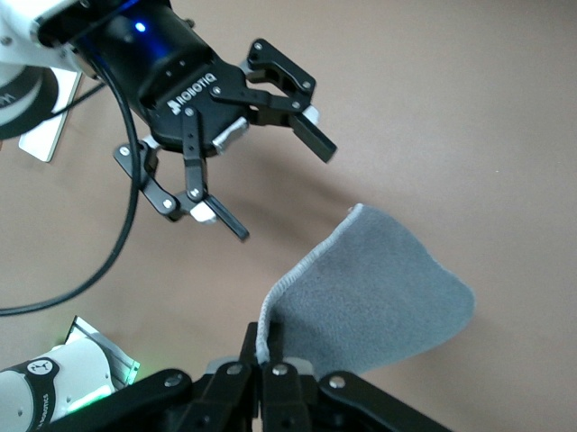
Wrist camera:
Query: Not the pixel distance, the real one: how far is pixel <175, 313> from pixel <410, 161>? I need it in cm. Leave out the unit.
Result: 51.1
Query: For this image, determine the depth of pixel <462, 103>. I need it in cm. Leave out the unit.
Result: 51.7
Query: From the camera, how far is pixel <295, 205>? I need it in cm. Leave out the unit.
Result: 60.0
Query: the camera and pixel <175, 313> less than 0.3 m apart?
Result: no
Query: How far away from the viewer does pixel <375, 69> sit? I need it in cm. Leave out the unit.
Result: 56.5
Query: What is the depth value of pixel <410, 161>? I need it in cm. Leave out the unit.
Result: 53.9
